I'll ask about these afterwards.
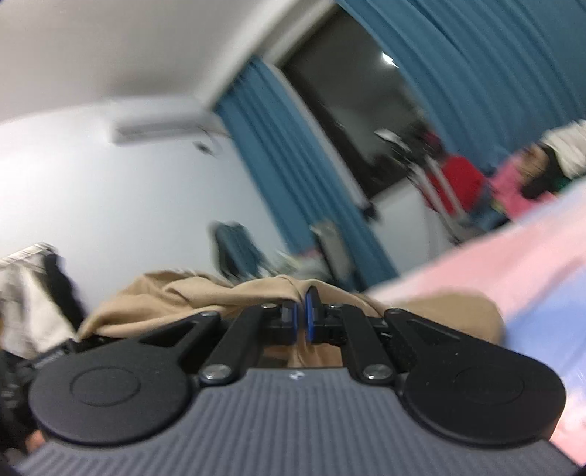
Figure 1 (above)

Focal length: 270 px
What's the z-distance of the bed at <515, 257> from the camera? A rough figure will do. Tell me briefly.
Looks like 0.4 m.

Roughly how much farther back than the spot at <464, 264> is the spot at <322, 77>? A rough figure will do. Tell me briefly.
Roughly 1.4 m farther from the camera.

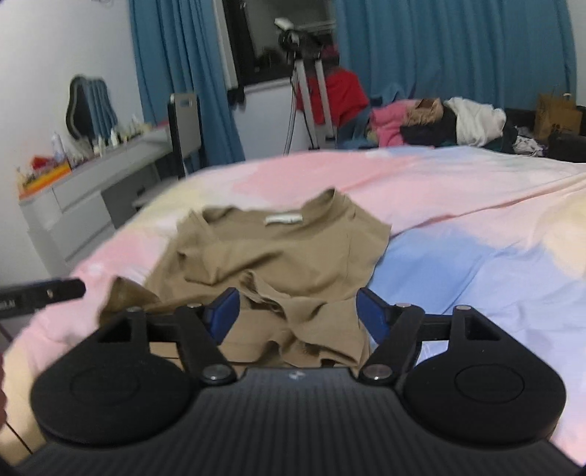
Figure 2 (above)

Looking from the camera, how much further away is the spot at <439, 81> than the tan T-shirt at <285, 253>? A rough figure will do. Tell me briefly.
0.9 m behind.

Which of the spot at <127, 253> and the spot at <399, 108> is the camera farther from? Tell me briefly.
The more distant is the spot at <399, 108>.

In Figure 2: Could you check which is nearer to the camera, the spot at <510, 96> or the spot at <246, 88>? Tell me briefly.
The spot at <510, 96> is nearer.

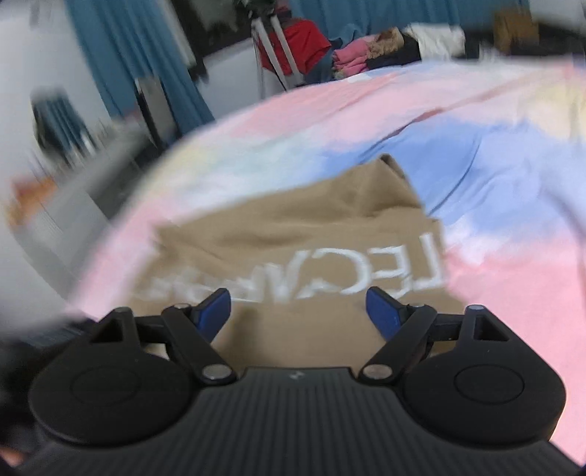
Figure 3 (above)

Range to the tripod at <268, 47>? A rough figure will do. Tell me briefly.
0.9 m.

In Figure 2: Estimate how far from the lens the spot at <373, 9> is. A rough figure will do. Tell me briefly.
The camera is 1.1 m from the spot at <373, 9>.

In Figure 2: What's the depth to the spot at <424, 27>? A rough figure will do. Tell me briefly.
1.0 m.

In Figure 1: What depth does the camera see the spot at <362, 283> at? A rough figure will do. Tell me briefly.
About 1.9 m.

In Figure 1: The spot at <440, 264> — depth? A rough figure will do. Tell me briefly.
I'd estimate 0.6 m.

